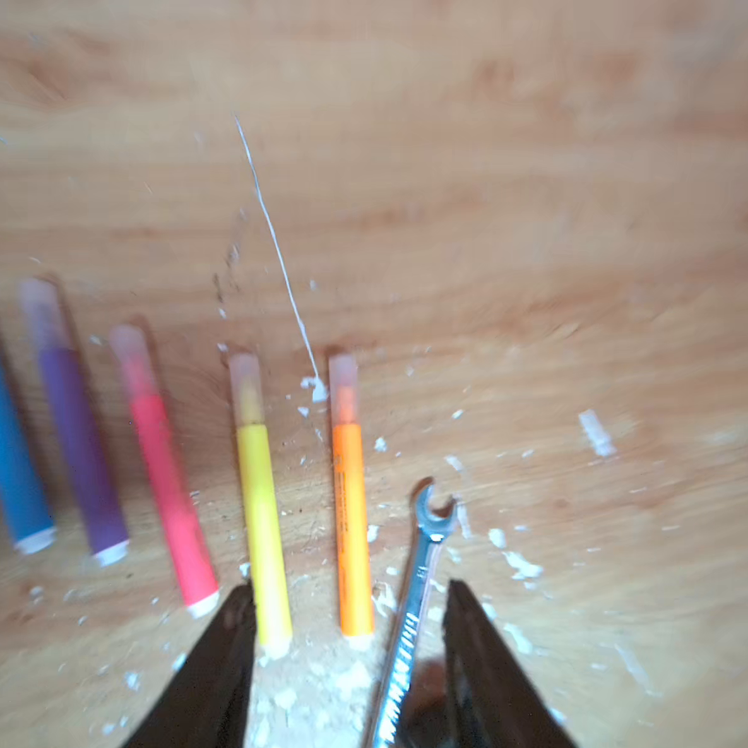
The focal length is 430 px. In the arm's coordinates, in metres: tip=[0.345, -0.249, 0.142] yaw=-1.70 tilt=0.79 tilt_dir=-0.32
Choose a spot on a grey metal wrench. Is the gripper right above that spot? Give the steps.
Grey metal wrench: at (419, 575)
Where the gripper would land: (289, 553)
Gap right in the image ≈ 0.066 m
Gap up in the image ≈ -0.012 m
Image right, in the arm's axes = (cos(yaw), sin(yaw)) = (cos(-1.70), sin(-1.70)) = (-0.129, -0.992)
Image up, in the arm's axes = (-sin(yaw), cos(yaw)) = (0.992, -0.129)
Move = gap right * image right + gap up * image up = 0.066 * (-0.129, -0.992) + (-0.012) * (0.992, -0.129) = (-0.020, -0.064) m
New position = tip + move = (0.345, -0.249) + (-0.020, -0.064) = (0.325, -0.313) m
Length of the move = sqrt((-0.020)^2 + (-0.064)^2) = 0.067 m
Lined up (within 0.02 m)? 0.067 >= 0.02, so no
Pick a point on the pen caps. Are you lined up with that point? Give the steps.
Pen caps: at (344, 380)
Where the gripper would land: (289, 553)
Gap right in the image ≈ 0.028 m
Gap up in the image ≈ 0.083 m
Image right, in the arm's axes = (cos(yaw), sin(yaw)) = (cos(-1.70), sin(-1.70)) = (-0.129, -0.992)
Image up, in the arm's axes = (-sin(yaw), cos(yaw)) = (0.992, -0.129)
Move = gap right * image right + gap up * image up = 0.028 * (-0.129, -0.992) + 0.083 * (0.992, -0.129) = (0.079, -0.038) m
New position = tip + move = (0.345, -0.249) + (0.079, -0.038) = (0.424, -0.287) m
Length of the move = sqrt(0.079^2 + (-0.038)^2) = 0.088 m
Lined up (within 0.02 m)? 0.088 >= 0.02, so no
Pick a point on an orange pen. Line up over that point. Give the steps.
Orange pen: at (352, 524)
Where the gripper would land: (289, 553)
Gap right in the image ≈ 0.031 m
Gap up in the image ≈ 0.012 m
Image right, in the arm's axes = (cos(yaw), sin(yaw)) = (cos(-1.70), sin(-1.70)) = (-0.129, -0.992)
Image up, in the arm's axes = (-sin(yaw), cos(yaw)) = (0.992, -0.129)
Move = gap right * image right + gap up * image up = 0.031 * (-0.129, -0.992) + 0.012 * (0.992, -0.129) = (0.008, -0.032) m
New position = tip + move = (0.345, -0.249) + (0.008, -0.032) = (0.353, -0.281) m
Length of the move = sqrt(0.008^2 + (-0.032)^2) = 0.033 m
Lined up before the move (within 0.02 m)? 0.033 >= 0.02, so no
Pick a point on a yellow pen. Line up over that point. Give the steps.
Yellow pen: at (263, 524)
Where the gripper would land: (289, 553)
Gap right in the image ≈ -0.014 m
Gap up in the image ≈ 0.013 m
Image right, in the arm's axes = (cos(yaw), sin(yaw)) = (cos(-1.70), sin(-1.70)) = (-0.129, -0.992)
Image up, in the arm's axes = (-sin(yaw), cos(yaw)) = (0.992, -0.129)
Move = gap right * image right + gap up * image up = -0.014 * (-0.129, -0.992) + 0.013 * (0.992, -0.129) = (0.015, 0.012) m
New position = tip + move = (0.345, -0.249) + (0.015, 0.012) = (0.360, -0.237) m
Length of the move = sqrt(0.015^2 + 0.012^2) = 0.019 m
Lined up before the move (within 0.02 m)? 0.019 < 0.02, so yes
